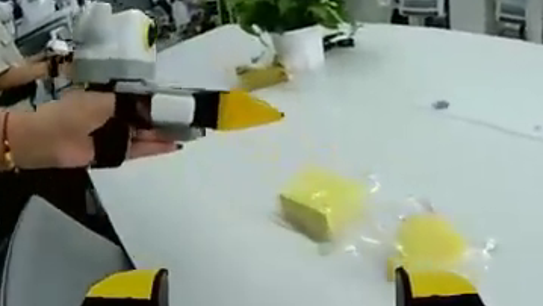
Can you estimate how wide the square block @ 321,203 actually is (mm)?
Edge to edge, the square block @ 321,203 spans 106 mm.
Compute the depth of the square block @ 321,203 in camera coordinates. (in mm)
The z-distance from the camera to the square block @ 321,203 is 387 mm.
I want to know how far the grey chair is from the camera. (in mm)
Measured from the camera, the grey chair is 243 mm away.
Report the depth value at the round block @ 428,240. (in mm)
The camera is separated from the round block @ 428,240 by 304 mm.
